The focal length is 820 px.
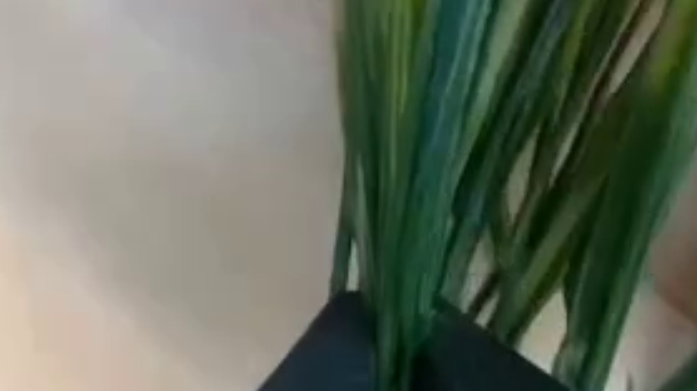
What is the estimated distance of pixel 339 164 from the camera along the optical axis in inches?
5.95

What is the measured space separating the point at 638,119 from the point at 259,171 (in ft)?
0.219

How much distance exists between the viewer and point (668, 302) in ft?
0.488

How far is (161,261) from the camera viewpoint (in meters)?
0.155

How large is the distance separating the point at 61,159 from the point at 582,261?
0.097m

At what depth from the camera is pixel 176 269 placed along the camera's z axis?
0.155 m

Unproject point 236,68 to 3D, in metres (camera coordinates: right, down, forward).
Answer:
(-0.021, -0.023, 0.150)

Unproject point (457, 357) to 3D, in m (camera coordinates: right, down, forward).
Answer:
(0.011, 0.017, 0.084)

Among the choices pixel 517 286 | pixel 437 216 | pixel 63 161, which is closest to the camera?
pixel 437 216

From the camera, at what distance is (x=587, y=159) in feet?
0.430

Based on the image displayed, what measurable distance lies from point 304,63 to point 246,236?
34mm

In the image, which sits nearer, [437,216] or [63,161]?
[437,216]

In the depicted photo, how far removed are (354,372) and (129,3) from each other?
3.81 inches

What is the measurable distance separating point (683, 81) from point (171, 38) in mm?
88

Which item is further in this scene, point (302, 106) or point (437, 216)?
point (302, 106)

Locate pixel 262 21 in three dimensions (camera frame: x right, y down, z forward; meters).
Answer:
(-0.016, -0.032, 0.149)

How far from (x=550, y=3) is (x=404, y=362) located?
0.062 meters

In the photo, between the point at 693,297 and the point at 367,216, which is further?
the point at 693,297

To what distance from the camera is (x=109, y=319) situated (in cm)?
15.7

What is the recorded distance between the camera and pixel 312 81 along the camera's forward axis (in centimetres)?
14.9

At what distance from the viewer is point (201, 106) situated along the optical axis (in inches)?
5.95

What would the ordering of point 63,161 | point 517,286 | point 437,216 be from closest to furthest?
point 437,216, point 517,286, point 63,161

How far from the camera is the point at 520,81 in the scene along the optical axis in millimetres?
126
